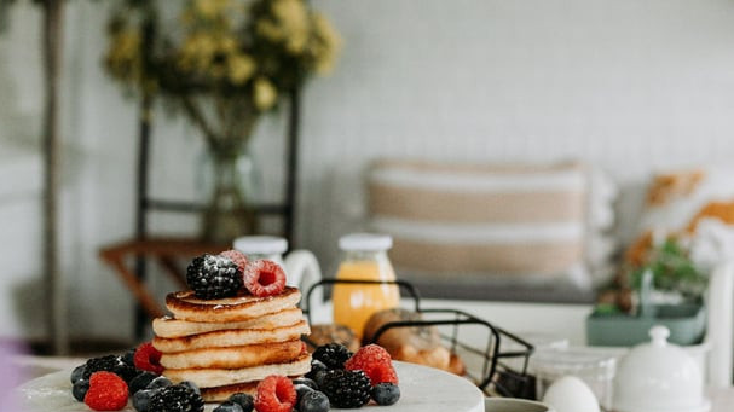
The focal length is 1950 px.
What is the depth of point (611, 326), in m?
1.98
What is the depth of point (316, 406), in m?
1.26
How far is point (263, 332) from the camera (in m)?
1.33
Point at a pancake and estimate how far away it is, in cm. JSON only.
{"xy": [231, 338], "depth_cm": 132.7}
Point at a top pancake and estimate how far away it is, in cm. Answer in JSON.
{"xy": [229, 306], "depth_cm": 132.9}
